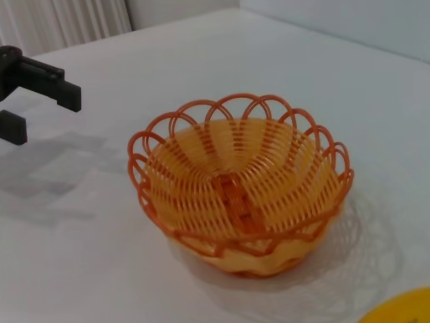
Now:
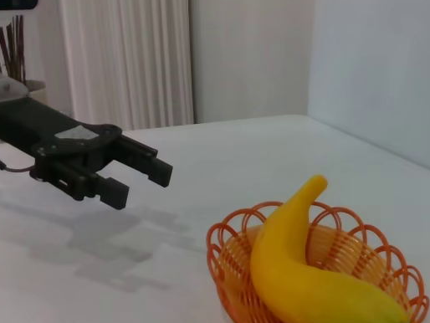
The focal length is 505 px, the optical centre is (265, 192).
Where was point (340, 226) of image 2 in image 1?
[269, 115]
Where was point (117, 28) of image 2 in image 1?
out of view
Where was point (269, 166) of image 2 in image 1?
[202, 68]
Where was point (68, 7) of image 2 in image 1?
out of view
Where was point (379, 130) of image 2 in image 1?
[313, 12]
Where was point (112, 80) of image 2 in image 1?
[34, 3]
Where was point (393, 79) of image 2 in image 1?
out of view
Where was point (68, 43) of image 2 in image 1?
out of view
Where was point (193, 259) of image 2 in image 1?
[125, 174]
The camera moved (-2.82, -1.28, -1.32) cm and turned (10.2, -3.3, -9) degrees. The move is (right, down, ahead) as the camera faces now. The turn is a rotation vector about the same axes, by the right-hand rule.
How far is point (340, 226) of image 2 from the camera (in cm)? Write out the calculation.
In image 1: (269, 115)
Lens distortion: small
Without the rotation = (269, 115) rotated by (-10.2, 3.3, 9) degrees = (303, 209)
Parallax in x = 303 − 340 = -37 px
Pixels from centre = 303 − 265 = 38 px
Depth = (focal length × move right − pixels from centre × move ahead) / parallax = (505 × (-2.82) − 38 × (-1.32)) / (-37) = (-1424.1 − (-50.16)) / (-37) = -1373.94 / (-37) = 37.1 cm
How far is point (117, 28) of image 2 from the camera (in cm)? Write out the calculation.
In image 1: out of view, so can't triangulate
Estimated depth ≈ 171.0 cm
